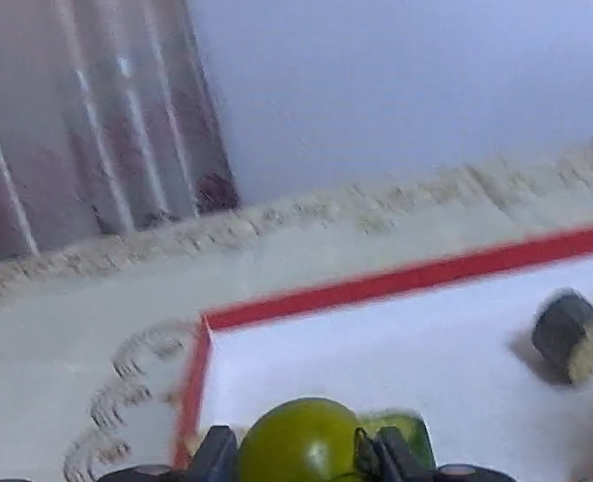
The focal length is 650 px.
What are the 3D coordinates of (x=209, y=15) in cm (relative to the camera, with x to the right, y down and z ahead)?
(-17.7, -46.1, 126.9)

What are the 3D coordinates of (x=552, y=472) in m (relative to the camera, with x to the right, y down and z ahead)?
(0.105, 0.094, 0.241)

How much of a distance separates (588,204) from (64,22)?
946 millimetres

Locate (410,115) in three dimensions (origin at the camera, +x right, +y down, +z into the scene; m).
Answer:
(0.210, -0.235, 1.188)

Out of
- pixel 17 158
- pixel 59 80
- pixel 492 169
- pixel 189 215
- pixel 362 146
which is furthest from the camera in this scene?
pixel 189 215

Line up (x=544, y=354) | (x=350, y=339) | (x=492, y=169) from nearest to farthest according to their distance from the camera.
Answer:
(x=544, y=354)
(x=350, y=339)
(x=492, y=169)

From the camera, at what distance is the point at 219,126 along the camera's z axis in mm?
1368

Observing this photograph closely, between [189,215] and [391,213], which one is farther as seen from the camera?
[189,215]

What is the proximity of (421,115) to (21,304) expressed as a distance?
0.85 meters

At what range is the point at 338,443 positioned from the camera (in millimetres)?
130

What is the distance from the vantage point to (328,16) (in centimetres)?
117.4

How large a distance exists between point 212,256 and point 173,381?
18.6 centimetres

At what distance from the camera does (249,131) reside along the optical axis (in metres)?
1.34

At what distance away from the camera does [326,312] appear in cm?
37.1

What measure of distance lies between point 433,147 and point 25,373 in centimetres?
93.1

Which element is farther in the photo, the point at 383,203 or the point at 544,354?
the point at 383,203

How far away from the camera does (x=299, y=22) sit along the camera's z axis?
3.937 feet

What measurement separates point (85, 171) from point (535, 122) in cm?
80.6

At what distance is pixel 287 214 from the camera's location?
0.60 metres

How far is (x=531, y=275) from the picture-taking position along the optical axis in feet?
1.21

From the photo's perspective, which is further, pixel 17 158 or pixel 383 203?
pixel 17 158

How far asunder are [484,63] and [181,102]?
24.48 inches

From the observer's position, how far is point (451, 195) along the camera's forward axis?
57.9cm
